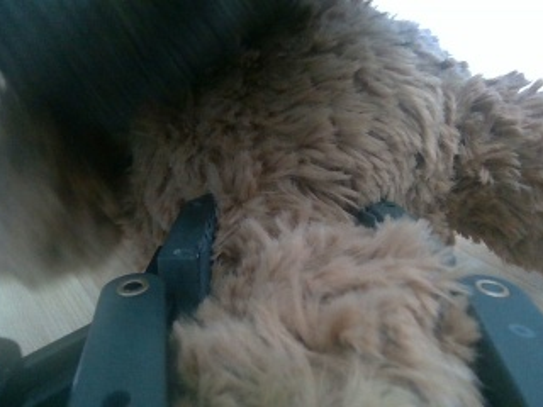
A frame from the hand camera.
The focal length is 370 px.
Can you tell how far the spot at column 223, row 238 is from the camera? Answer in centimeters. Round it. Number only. 8
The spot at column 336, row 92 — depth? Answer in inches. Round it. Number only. 4
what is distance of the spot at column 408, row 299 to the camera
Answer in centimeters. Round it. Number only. 6
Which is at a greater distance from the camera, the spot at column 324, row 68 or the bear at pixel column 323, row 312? spot at column 324, row 68
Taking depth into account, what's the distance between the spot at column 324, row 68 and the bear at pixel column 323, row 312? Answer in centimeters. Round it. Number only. 6
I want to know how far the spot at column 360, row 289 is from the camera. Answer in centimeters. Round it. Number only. 7
